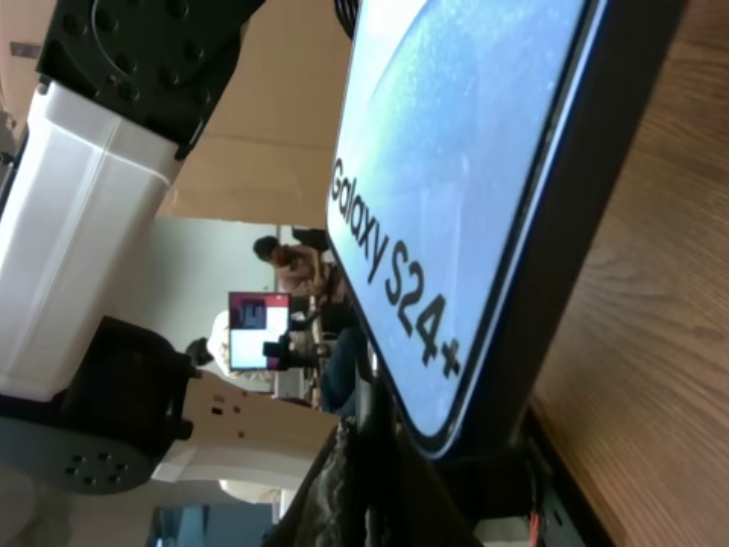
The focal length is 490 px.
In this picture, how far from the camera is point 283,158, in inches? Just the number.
36.0
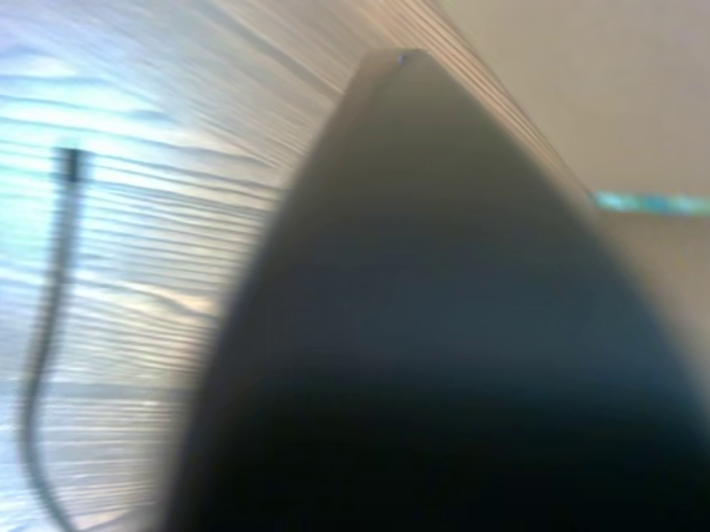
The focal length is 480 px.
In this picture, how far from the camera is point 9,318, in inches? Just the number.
11.1
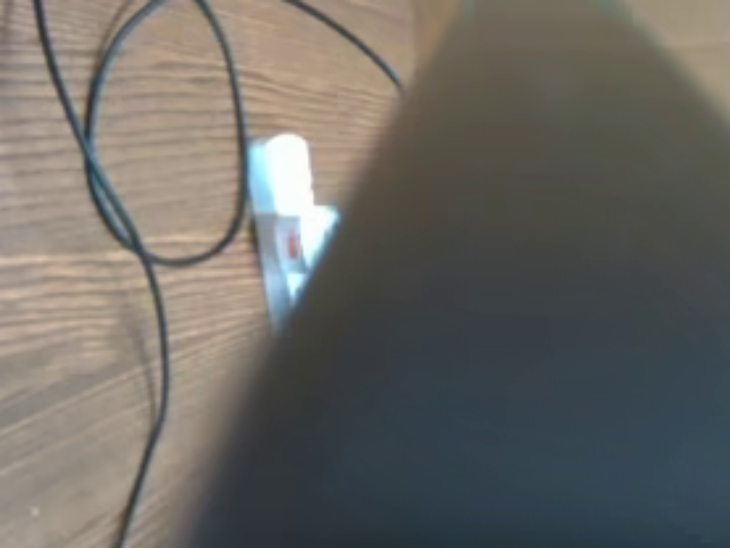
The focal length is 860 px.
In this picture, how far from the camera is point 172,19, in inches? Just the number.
24.4
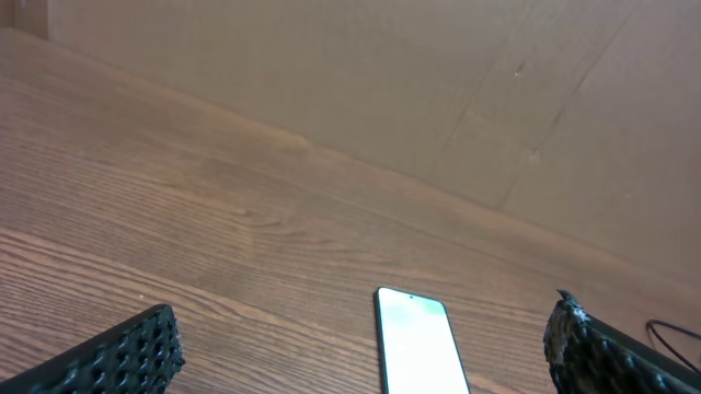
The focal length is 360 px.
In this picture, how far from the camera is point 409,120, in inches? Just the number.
23.3
